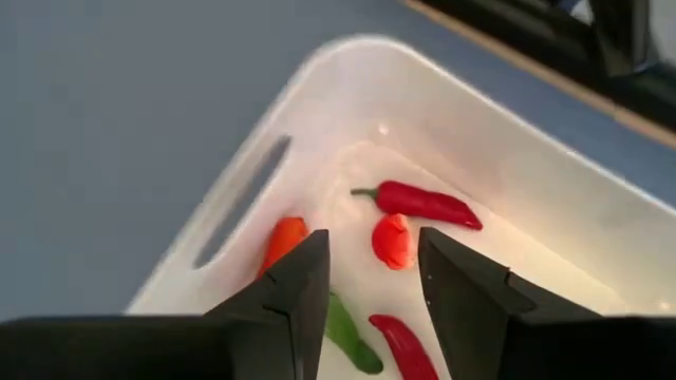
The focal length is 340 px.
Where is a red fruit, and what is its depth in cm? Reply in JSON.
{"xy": [391, 238], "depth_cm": 16.7}
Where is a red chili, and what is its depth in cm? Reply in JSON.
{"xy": [399, 198], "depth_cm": 17.3}
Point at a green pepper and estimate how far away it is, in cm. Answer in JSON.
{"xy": [341, 331], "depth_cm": 16.9}
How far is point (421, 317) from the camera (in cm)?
17.3
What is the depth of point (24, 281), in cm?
18.7
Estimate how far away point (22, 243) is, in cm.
19.0
